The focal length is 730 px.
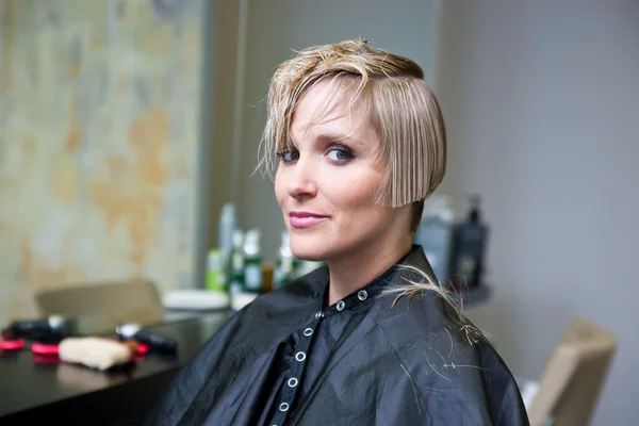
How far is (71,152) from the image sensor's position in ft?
11.3

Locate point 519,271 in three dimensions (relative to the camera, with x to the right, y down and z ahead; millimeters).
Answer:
(1318, 383, 4836)

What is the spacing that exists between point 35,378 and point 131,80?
7.03 feet

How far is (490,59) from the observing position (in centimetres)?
495

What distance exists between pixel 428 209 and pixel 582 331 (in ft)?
4.73

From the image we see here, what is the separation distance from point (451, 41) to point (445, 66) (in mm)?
178

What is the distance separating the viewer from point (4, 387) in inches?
60.4

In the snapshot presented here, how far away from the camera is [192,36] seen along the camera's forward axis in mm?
3465

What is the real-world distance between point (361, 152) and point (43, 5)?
8.47 ft

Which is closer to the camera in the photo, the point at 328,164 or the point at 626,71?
the point at 328,164

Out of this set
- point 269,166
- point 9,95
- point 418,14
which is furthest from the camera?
point 418,14

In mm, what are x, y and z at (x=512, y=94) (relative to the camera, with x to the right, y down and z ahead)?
(1281, -787, 4855)

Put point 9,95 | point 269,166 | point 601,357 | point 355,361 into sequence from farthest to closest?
point 9,95, point 601,357, point 269,166, point 355,361

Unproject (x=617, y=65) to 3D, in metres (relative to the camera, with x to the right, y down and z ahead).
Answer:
(1.86, -0.92, 4.57)

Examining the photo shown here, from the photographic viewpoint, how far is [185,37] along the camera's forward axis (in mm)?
3473

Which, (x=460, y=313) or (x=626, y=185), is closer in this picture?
(x=460, y=313)

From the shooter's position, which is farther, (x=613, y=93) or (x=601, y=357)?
(x=613, y=93)

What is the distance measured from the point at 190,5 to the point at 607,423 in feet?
11.7

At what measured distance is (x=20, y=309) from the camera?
11.1 ft

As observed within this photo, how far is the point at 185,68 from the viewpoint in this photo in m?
3.48

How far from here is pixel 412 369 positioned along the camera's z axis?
3.68 feet

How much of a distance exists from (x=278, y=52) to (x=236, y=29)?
9.8 inches

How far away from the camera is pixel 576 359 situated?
198 centimetres
